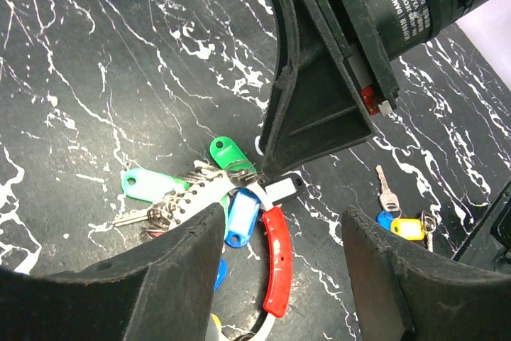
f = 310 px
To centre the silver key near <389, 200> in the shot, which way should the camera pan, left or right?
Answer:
Right.
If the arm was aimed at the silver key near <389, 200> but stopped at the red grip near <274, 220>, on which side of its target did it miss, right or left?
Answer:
Left.
